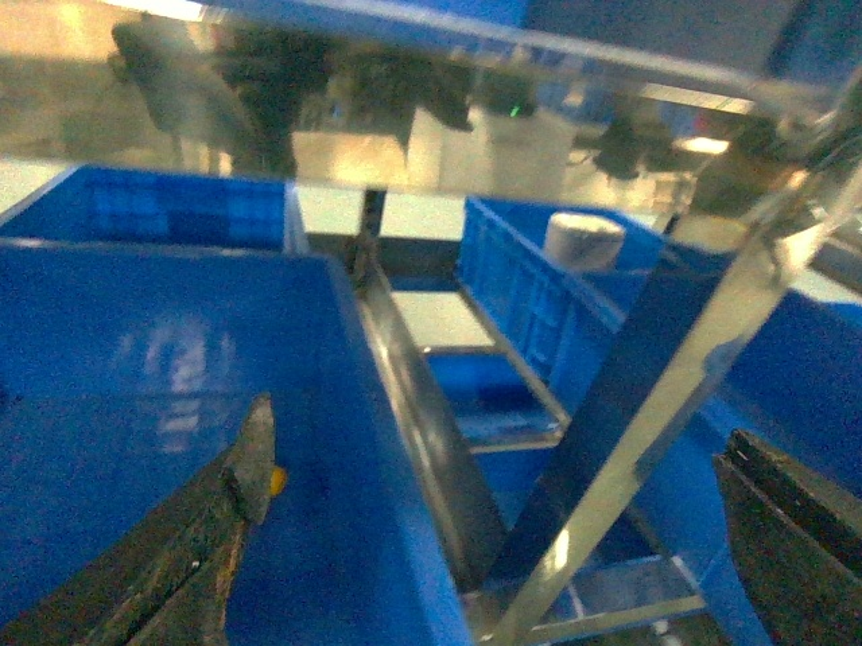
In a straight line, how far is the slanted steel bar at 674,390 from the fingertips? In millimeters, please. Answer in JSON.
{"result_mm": 187}
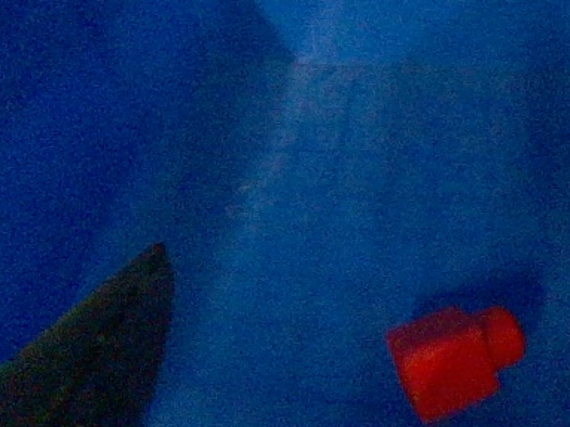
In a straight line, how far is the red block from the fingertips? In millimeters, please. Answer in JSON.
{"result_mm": 176}
